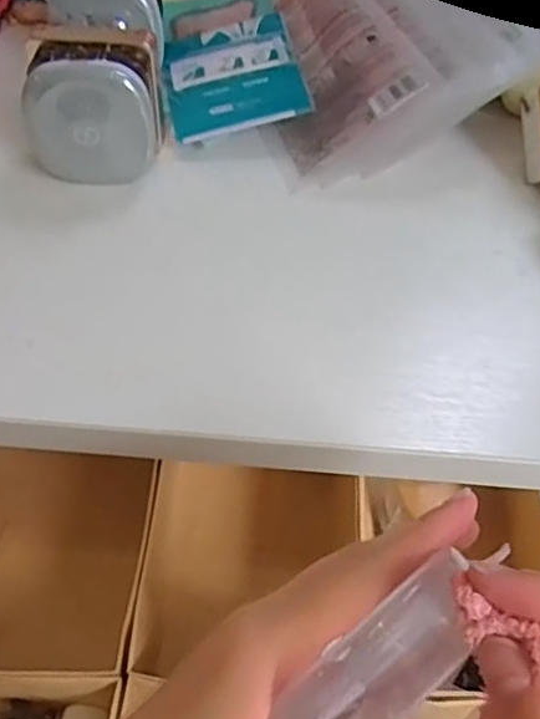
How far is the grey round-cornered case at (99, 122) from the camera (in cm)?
41.4
